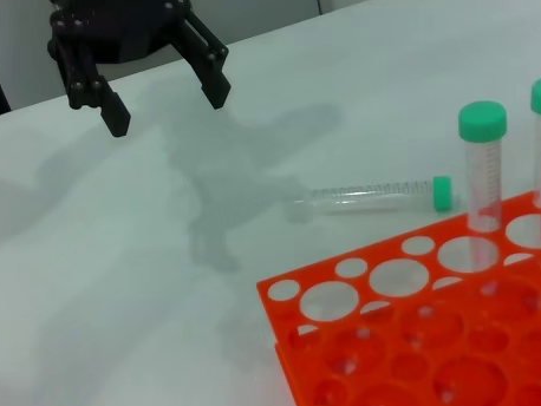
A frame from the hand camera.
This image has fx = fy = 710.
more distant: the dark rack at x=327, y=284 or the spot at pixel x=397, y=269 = Not in the image.
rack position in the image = x=293, y=352
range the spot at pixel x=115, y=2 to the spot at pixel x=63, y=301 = 0.211 m.
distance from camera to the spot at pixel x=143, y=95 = 0.768 m.
